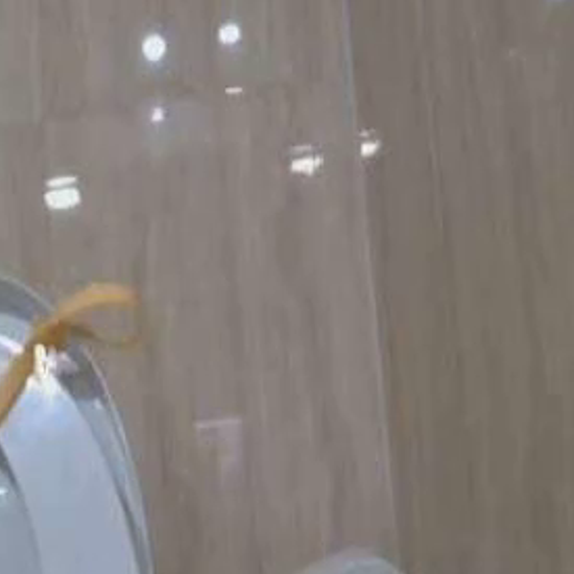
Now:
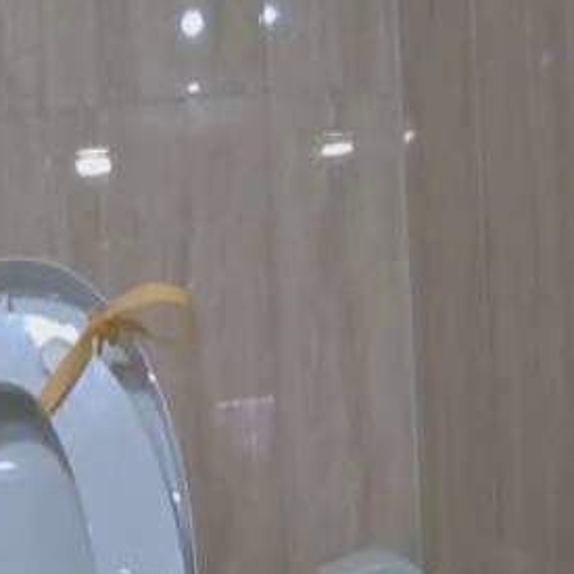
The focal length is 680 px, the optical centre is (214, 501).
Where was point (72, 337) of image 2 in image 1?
[15, 347]
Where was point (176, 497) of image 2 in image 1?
[130, 508]
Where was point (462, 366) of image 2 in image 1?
[426, 351]
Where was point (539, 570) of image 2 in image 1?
[513, 552]
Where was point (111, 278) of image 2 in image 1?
[65, 293]
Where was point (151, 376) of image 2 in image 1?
[102, 385]
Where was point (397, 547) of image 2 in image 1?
[372, 547]
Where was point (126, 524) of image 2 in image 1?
[77, 538]
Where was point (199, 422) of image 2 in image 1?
[162, 434]
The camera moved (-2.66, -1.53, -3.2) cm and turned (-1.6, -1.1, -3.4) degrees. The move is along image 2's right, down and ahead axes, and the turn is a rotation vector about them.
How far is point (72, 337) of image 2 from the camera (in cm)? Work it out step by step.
Match in image 1: (15, 347)
Lens distortion: small, but non-square pixels can throw off triangulation
Estimated depth ≈ 66.7 cm
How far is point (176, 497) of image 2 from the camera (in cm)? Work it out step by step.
Match in image 1: (130, 508)
Lens distortion: small
With the camera's turn undone = (130, 508) rotated by (1.6, 1.1, 3.4) degrees = (143, 484)
Parallax in x = 143 − 176 = -33 px
Pixels from centre = 143 − 214 = -71 px
Depth = (focal length × move right − pixels from centre × move ahead) ÷ parallax = (680 × (-2.66) − (-71) × (-3.2)) ÷ (-33) = (-1808.8 − 227.2) ÷ (-33) = -2036 ÷ (-33) = 61.7 cm
